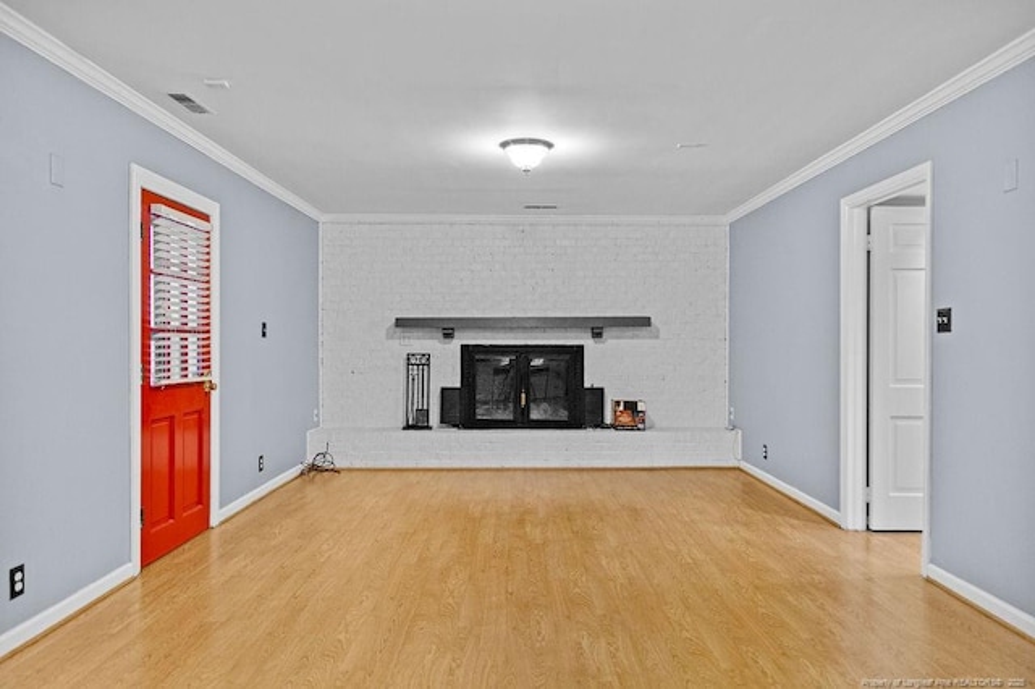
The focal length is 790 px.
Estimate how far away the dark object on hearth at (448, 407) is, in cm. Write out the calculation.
Opposite edges: (450, 387), (449, 426)
Actual size ~ 41.6 cm
Size in pixels = sqrt((450 - 449)**2 + (426 - 387)**2) = 39 px
Distance = focal length * actual size / size in pixels = 790 * 41.6 / 39 = 842.7 cm
